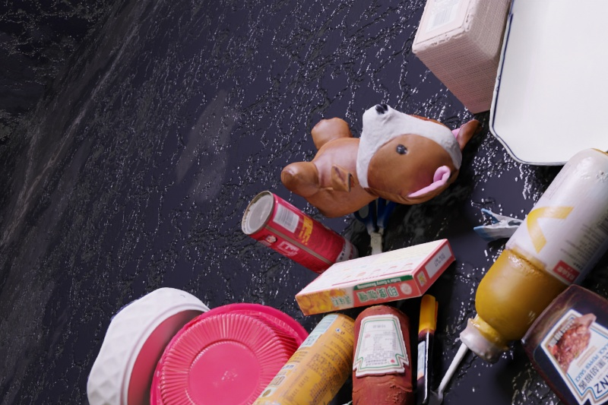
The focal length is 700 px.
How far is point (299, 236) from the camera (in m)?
0.76
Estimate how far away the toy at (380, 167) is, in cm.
75.2
